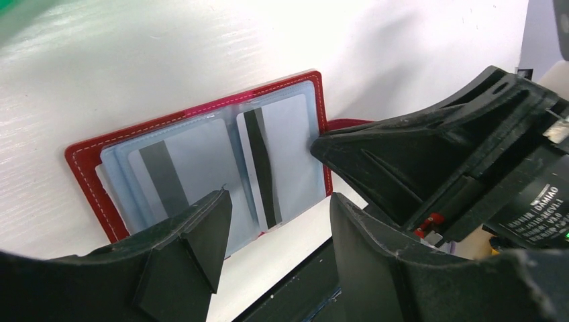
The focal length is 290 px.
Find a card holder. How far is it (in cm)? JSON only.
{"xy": [231, 144], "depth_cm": 17.4}
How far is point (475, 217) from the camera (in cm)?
15.5
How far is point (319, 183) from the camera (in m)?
0.24
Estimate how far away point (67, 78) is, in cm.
12.3
